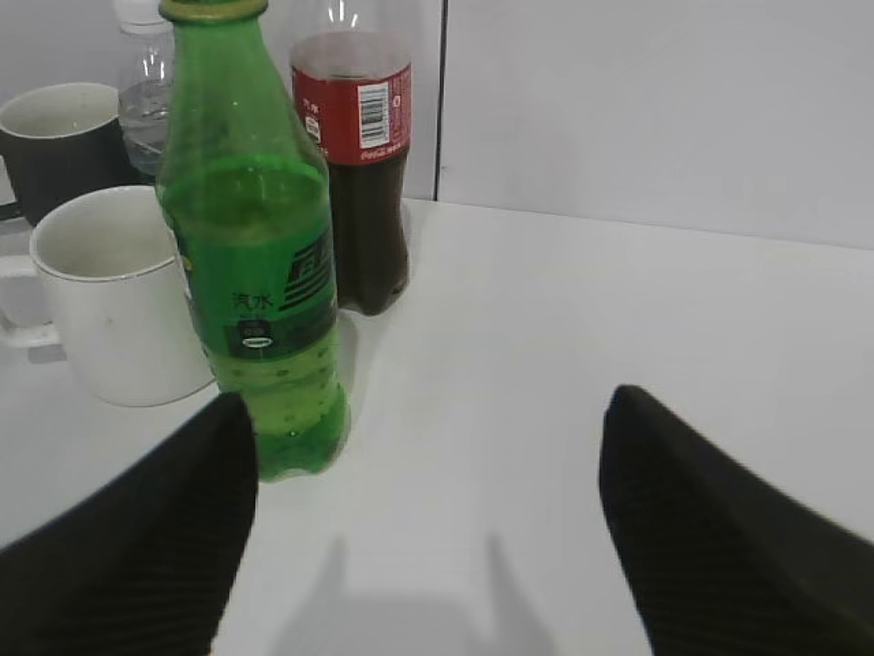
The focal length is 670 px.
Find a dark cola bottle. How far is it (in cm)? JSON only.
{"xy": [358, 164], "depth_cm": 31.9}
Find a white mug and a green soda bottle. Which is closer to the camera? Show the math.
White mug: pixel (115, 293), depth: about 28.2 cm
Green soda bottle: pixel (253, 274), depth: about 20.9 cm
Depths: 20.9 < 28.2
Answer: green soda bottle
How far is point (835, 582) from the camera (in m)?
0.065
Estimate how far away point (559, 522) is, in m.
0.283
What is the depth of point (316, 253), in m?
0.221
